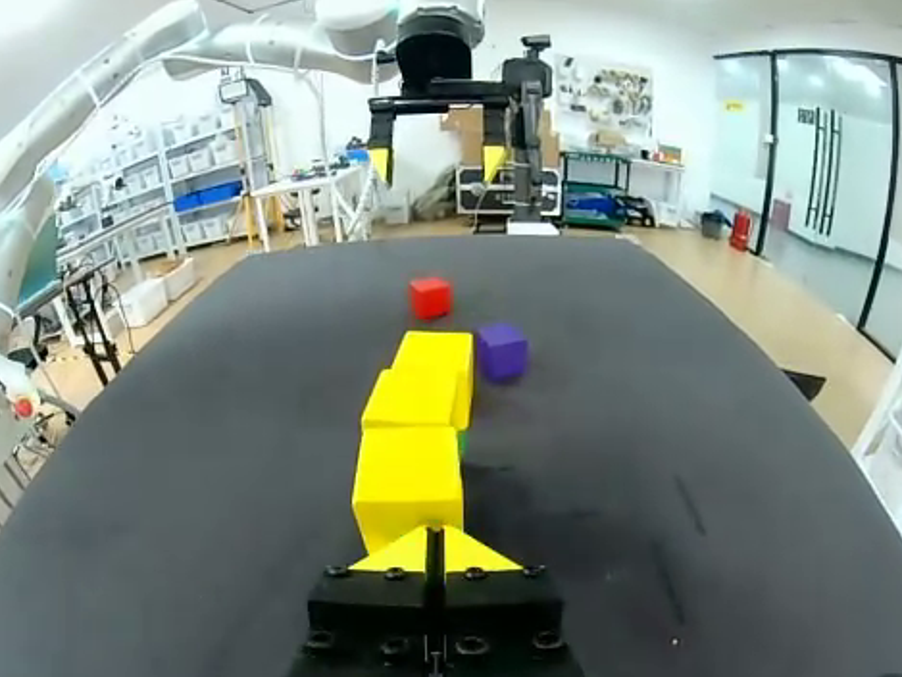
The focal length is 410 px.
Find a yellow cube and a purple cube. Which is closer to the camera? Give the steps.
Yellow cube: at (406, 483), depth ≈ 10.8 cm
Purple cube: at (501, 343), depth ≈ 29.0 cm
Comparison: 10.8 < 29.0
Answer: yellow cube
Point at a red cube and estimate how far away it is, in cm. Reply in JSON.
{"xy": [427, 291], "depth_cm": 37.5}
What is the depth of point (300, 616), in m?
0.15
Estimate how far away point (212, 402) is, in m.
0.29
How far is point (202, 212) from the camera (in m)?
3.65
